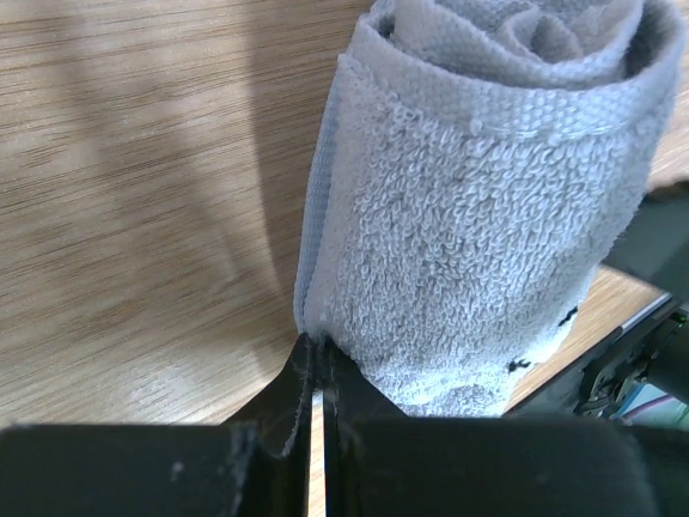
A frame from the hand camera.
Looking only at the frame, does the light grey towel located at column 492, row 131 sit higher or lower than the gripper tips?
higher
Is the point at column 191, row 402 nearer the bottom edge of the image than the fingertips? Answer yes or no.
yes
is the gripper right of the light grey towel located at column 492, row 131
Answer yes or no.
no
